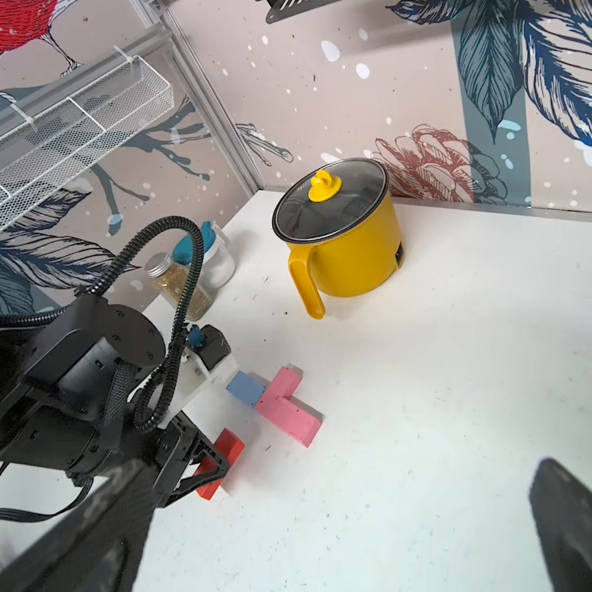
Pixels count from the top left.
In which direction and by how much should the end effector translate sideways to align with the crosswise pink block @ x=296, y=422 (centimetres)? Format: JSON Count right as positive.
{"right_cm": -5.4}
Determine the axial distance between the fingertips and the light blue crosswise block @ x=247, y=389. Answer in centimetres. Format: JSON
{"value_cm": 31.3}
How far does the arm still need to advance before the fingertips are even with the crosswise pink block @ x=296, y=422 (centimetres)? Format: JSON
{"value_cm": 25.3}
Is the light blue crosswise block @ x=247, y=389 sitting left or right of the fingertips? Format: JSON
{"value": "left"}
